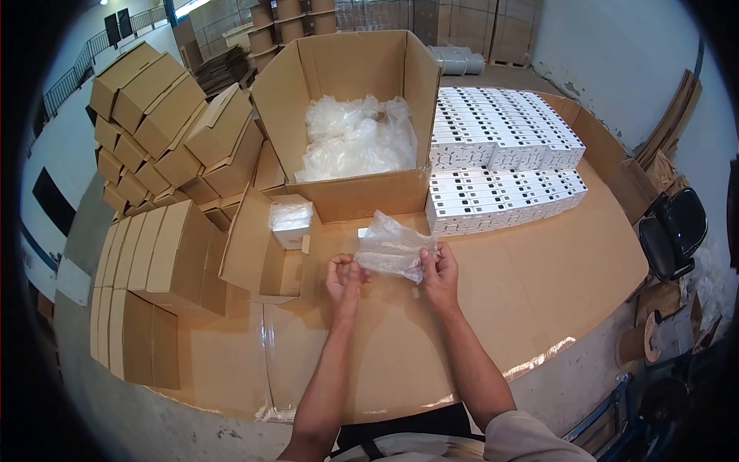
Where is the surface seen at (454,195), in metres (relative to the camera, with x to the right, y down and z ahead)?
(0.154, -0.044, 0.516)

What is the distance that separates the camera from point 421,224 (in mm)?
583

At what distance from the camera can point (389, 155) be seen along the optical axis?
0.549m

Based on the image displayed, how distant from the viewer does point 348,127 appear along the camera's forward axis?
0.590 metres

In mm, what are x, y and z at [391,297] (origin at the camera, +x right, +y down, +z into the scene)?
(13, 171, 473)

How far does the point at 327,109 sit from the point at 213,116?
0.913 feet

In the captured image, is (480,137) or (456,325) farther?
(480,137)

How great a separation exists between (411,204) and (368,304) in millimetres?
251

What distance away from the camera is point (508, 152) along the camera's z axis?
1.685 ft

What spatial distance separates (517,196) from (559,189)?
167 millimetres

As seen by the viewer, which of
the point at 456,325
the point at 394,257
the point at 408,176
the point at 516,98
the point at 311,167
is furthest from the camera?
the point at 516,98

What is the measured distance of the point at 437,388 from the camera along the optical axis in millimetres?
364

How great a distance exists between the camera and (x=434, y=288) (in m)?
0.388

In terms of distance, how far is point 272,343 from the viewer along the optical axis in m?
0.405

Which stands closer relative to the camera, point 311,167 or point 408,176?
point 408,176

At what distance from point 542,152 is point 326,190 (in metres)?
0.571

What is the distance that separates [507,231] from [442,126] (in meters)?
0.316

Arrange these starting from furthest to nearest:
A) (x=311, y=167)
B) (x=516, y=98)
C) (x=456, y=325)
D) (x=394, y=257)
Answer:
1. (x=516, y=98)
2. (x=311, y=167)
3. (x=394, y=257)
4. (x=456, y=325)

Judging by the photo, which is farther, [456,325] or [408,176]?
[408,176]

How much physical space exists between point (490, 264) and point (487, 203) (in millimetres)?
148

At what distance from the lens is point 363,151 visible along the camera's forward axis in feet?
1.820

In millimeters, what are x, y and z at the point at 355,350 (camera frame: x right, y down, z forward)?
(-58, 263, 406)

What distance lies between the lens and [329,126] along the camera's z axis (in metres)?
0.562
